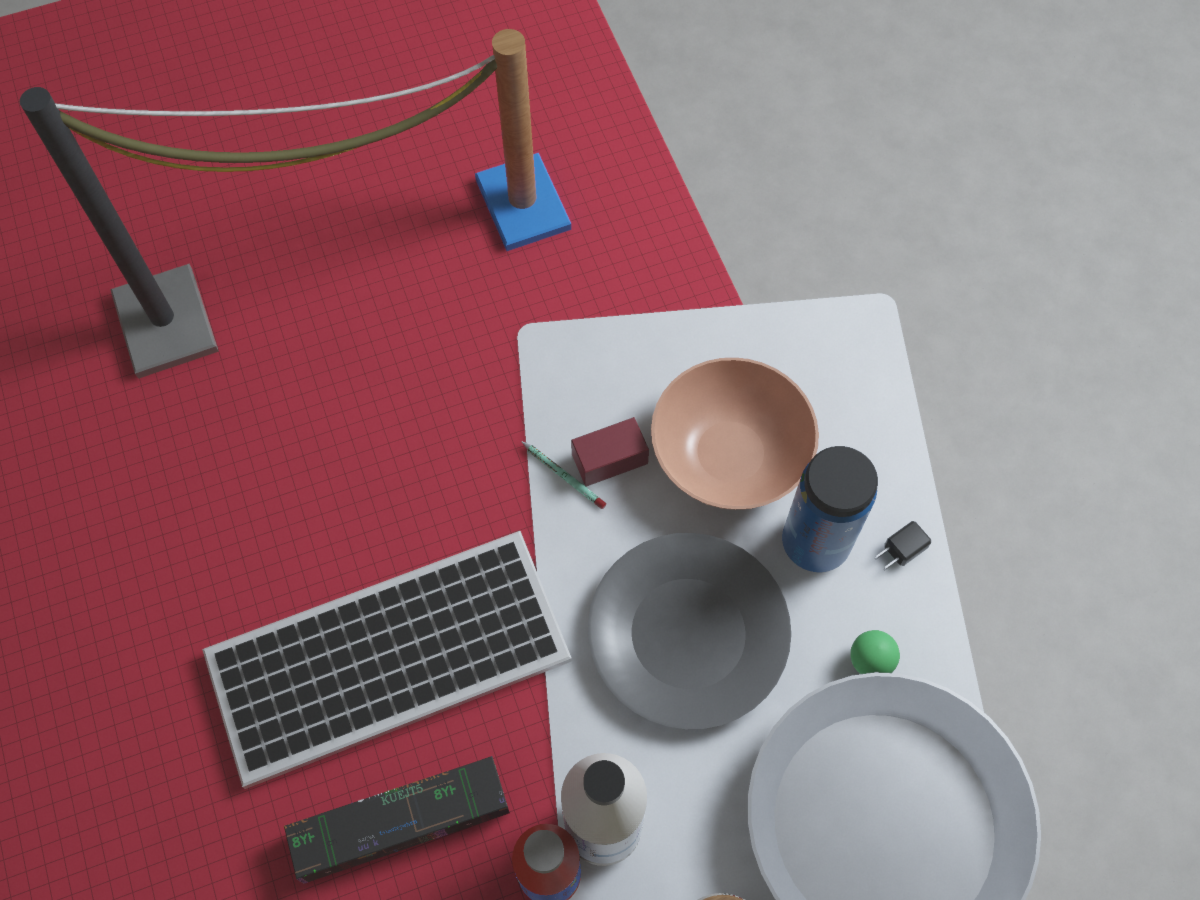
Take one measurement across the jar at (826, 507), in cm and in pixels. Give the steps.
True size: about 6.2 cm
Opposite edges: (794, 496), (865, 521)
Size in pixels = sqrt((865 - 794)^2 + (521 - 496)^2) = 75 px
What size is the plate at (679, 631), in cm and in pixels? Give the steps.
True size: about 17.9 cm
Opposite edges: (588, 631), (790, 631)
Size in pixels = 790 - 588 = 202 px
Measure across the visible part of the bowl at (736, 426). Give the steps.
True size: about 14.7 cm
Opposite edges: (694, 498), (772, 367)
Size in pixels = sqrt((772 - 694)^2 + (498 - 367)^2) = 152 px
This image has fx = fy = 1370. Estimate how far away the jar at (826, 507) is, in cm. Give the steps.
Distance = focal length * true size / size in pixels = 1370 * 6.2 / 75 = 113.3 cm
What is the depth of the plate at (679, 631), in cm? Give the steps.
Distance = focal length * true size / size in pixels = 1370 * 17.9 / 202 = 121.4 cm
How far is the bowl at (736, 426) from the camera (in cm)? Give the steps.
Distance = focal length * true size / size in pixels = 1370 * 14.7 / 152 = 132.5 cm
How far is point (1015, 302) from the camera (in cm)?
234.4
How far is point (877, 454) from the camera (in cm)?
130.6
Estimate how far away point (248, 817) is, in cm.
116.9
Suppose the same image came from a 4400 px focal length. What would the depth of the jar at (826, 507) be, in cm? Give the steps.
Distance = focal length * true size / size in pixels = 4400 * 6.2 / 75 = 363.7 cm
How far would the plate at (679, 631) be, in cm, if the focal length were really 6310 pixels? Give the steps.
Distance = focal length * true size / size in pixels = 6310 * 17.9 / 202 = 559.2 cm
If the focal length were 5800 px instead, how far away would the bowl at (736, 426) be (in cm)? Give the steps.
Distance = focal length * true size / size in pixels = 5800 * 14.7 / 152 = 560.9 cm
